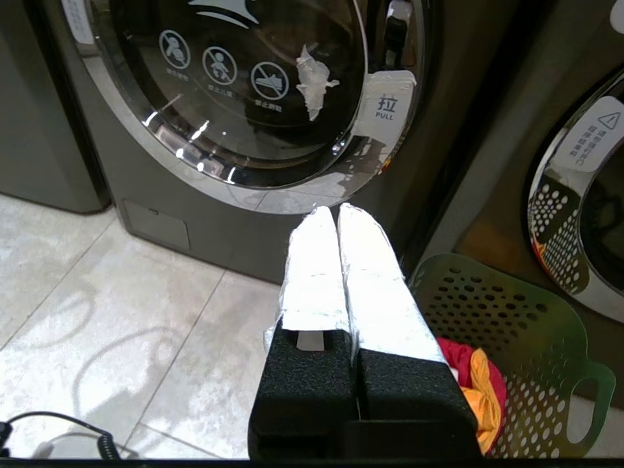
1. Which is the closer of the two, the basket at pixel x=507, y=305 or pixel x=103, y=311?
The basket at pixel x=507, y=305, I think.
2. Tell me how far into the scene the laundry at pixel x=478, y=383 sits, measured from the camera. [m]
Approximately 0.796 metres.
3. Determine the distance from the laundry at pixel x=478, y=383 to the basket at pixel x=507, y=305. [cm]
15.7 centimetres or so.
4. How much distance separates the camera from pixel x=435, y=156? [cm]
It's roughly 68.1 centimetres from the lens.
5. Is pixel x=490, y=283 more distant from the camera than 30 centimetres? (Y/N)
Y
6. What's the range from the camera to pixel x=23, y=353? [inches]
Close to 34.5 inches.
